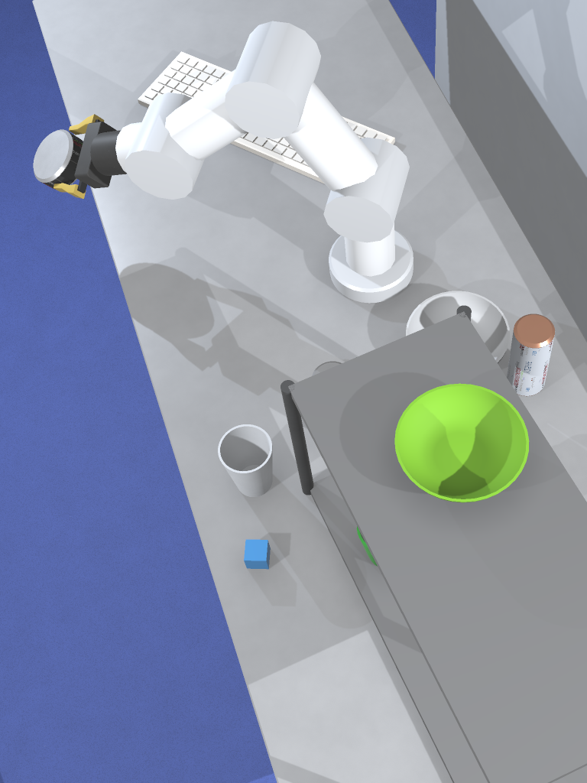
Point column 482, row 366 lies at roughly 121 cm from the camera.
The depth at the cup at column 247, row 456 is 147 cm.
The distance between the lens and the can at column 57, row 158 is 159 cm.
